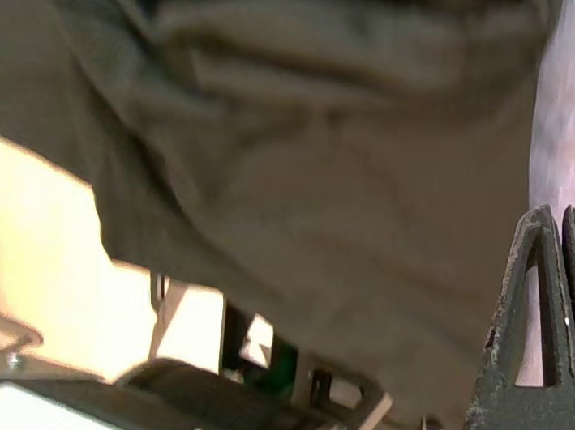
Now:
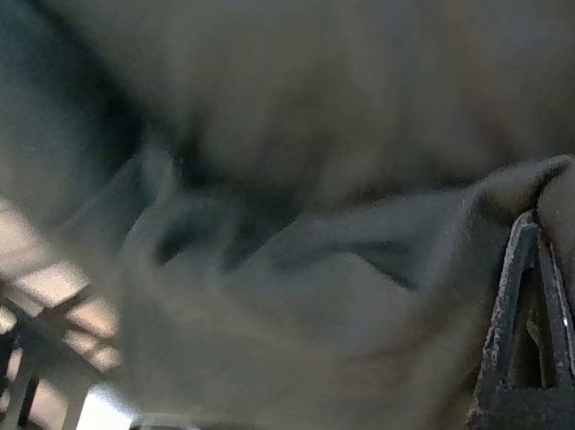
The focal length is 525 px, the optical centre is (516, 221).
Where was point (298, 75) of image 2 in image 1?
out of view
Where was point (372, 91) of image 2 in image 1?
out of view
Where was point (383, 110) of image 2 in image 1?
out of view
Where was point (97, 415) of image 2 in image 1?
out of view
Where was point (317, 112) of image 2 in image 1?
out of view
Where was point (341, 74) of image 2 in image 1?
out of view
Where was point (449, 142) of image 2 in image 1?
out of view
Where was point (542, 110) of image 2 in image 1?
out of view
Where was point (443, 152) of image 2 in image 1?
out of view
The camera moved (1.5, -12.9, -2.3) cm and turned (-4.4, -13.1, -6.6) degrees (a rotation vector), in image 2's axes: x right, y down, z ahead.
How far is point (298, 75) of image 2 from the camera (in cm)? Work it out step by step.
Same point in image 1: out of view, so can't triangulate
Depth ≈ 17.1 cm
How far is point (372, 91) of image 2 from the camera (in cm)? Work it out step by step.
Same point in image 1: out of view, so can't triangulate
Depth ≈ 16.3 cm
